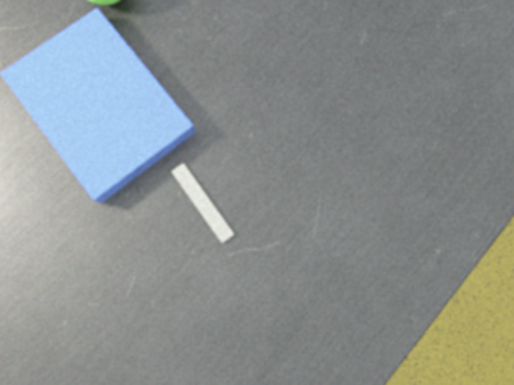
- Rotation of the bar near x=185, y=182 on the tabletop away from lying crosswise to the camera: 54°
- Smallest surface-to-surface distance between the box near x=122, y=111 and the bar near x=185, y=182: 19 millimetres
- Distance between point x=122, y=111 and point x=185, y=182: 94 millimetres
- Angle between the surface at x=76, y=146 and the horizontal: 0°
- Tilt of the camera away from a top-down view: 10°
